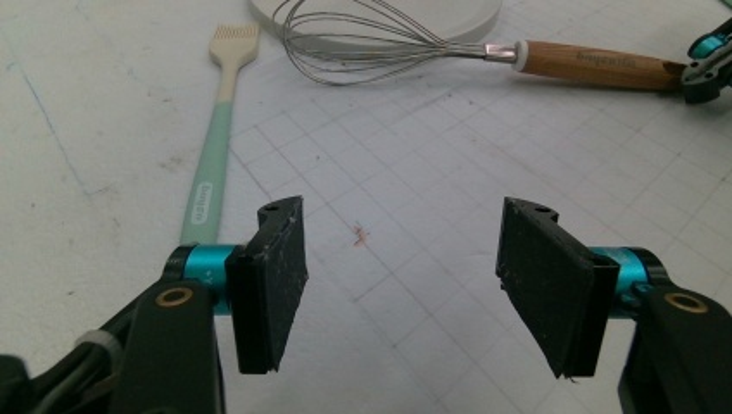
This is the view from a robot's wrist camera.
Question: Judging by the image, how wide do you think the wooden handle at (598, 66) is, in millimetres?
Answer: 20 mm

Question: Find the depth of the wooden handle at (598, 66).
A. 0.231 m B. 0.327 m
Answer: A.

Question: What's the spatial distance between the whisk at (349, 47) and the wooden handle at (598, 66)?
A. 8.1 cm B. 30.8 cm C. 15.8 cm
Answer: C.

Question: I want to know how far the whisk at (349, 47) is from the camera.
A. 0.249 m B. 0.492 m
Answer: A.

